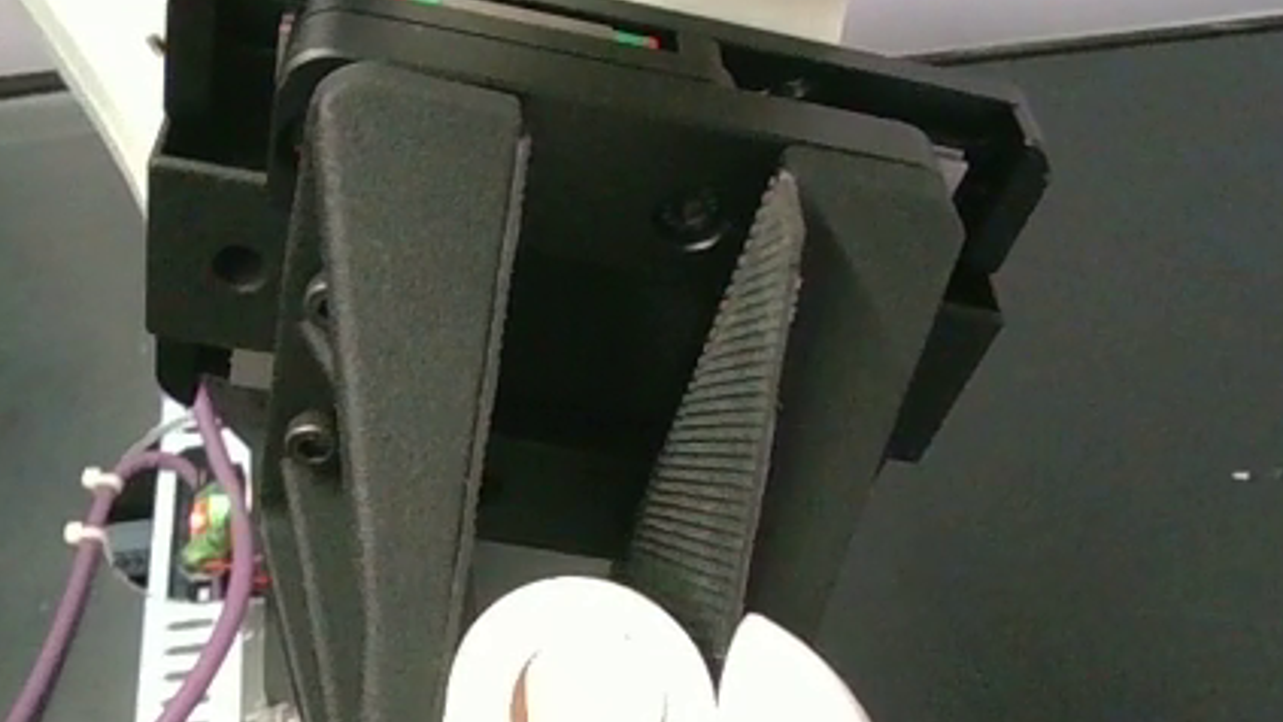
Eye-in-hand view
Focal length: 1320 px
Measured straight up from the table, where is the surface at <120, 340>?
approx. 0 cm
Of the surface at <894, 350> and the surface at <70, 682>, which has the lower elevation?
the surface at <70, 682>
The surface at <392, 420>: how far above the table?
approx. 34 cm
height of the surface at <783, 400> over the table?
approx. 34 cm
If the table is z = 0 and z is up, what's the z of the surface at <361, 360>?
approx. 34 cm
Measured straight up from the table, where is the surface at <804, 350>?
approx. 34 cm
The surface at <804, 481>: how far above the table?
approx. 33 cm
